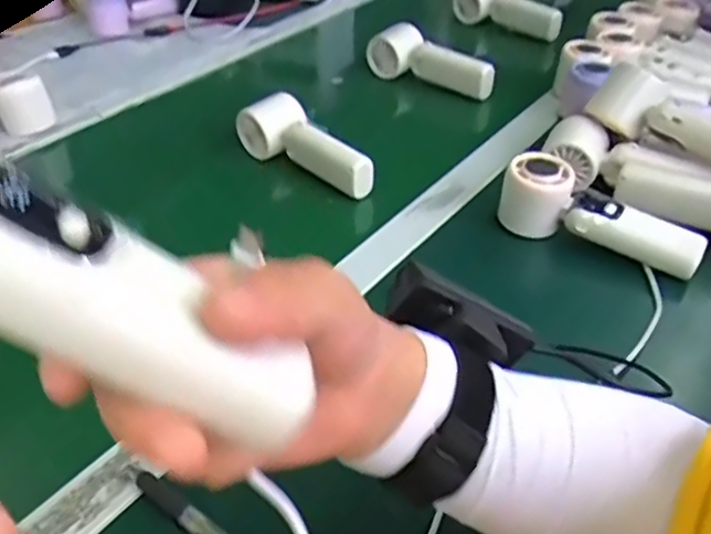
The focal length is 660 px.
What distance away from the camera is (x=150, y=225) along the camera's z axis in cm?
83.3

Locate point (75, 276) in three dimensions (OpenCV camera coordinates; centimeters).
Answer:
(-6.5, 0.2, 15.3)

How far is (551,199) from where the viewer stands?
1.811 feet

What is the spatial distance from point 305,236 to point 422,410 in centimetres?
46.9

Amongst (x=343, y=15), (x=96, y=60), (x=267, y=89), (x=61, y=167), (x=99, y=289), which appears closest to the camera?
(x=99, y=289)

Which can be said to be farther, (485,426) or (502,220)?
(502,220)

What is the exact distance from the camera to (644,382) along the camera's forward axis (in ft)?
1.408

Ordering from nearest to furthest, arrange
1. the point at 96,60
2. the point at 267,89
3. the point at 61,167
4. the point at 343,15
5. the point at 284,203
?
the point at 284,203 < the point at 61,167 < the point at 96,60 < the point at 267,89 < the point at 343,15

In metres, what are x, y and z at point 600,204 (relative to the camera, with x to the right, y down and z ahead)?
(0.207, -0.053, 0.556)

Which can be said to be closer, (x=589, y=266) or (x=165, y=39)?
(x=589, y=266)

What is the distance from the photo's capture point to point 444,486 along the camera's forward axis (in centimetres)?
26.7

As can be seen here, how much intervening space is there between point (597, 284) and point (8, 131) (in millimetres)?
642

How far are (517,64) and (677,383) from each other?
617 mm

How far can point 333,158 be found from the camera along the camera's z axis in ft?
2.055

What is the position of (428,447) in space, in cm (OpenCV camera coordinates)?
(2.9, 7.2, 26.3)

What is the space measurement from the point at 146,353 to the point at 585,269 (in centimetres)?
46.0

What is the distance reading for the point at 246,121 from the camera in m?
0.681

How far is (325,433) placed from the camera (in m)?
0.240

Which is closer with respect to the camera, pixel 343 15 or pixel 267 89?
pixel 267 89

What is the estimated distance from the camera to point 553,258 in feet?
1.860

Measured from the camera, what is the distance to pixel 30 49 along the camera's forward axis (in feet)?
3.073

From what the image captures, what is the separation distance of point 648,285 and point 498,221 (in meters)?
0.136

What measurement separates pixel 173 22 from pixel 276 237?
453mm
